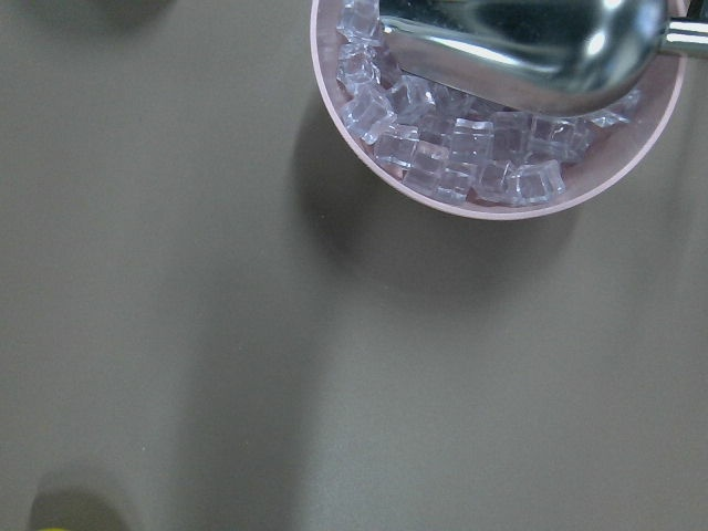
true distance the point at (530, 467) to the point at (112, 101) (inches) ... 14.9
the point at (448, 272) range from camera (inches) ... 13.6
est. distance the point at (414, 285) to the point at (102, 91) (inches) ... 10.0
